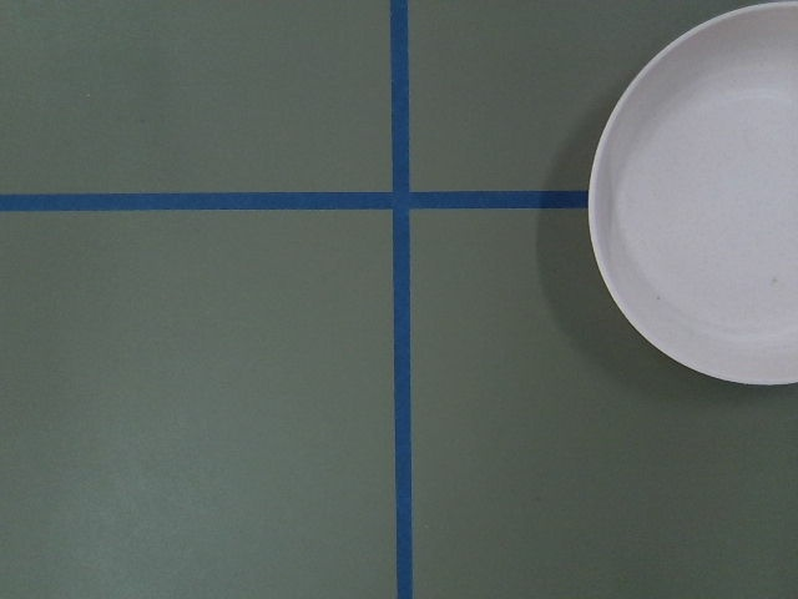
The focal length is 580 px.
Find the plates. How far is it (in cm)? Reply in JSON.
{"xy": [711, 186], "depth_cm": 30.6}
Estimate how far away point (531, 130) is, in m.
0.312
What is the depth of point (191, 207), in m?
0.331
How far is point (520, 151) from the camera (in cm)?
31.4
